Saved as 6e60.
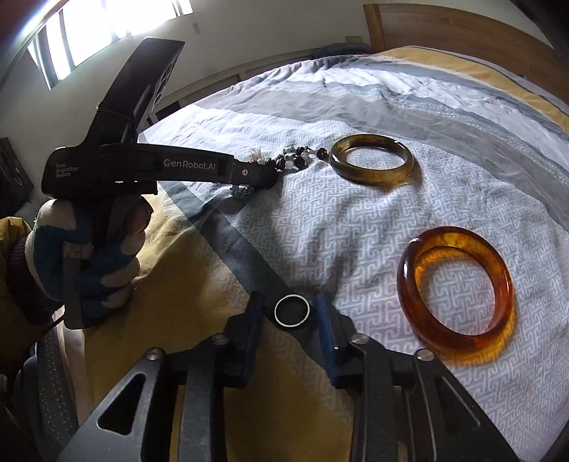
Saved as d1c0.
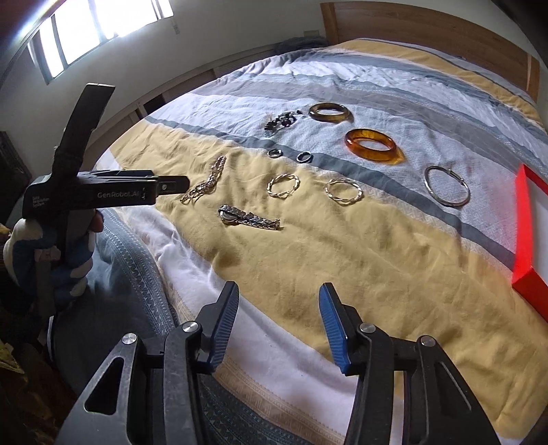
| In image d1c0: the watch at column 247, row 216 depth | 0.220 metres |
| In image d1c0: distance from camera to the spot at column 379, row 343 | 0.061 metres |
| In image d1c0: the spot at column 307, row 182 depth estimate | 0.233 metres |
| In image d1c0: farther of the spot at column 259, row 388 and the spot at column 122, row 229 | The spot at column 122, row 229 |
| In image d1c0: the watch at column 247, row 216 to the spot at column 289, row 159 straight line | 0.106 metres |
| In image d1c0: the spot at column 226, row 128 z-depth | 0.375 metres |
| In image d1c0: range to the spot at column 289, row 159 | 0.270 metres |
